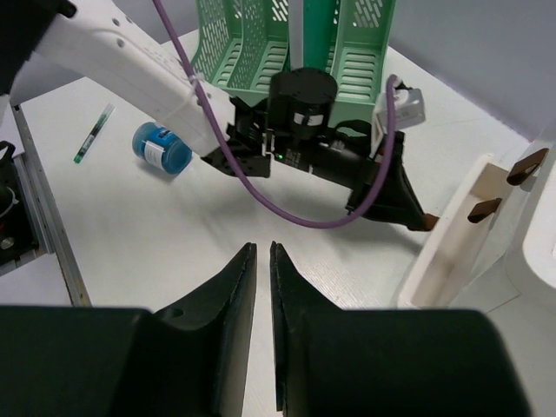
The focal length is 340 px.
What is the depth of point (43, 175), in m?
0.58
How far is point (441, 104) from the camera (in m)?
0.61
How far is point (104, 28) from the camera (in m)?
0.27
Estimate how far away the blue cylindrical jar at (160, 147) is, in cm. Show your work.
True span ≈ 9.4 cm
Endpoints: (135, 132), (187, 165)
Span in pixels = √((187 − 135)² + (165 − 132)²) = 62 px
Distance = focal length × true span ÷ span in pixels = 340 × 9.4 ÷ 62 = 51.5 cm
